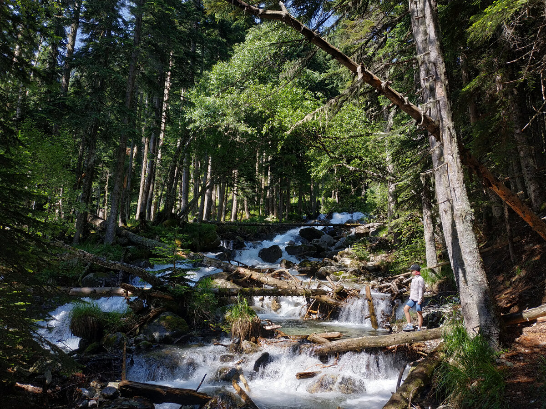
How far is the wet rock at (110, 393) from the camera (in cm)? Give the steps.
Endpoints: (100, 393), (119, 393)
Real size ~ 34.2 cm
Size in pixels = 119 - 100 = 19 px
Focal length ~ 310 px
Depth = focal length * real size / size in pixels = 310 * 34.2 / 19 = 558.0 cm
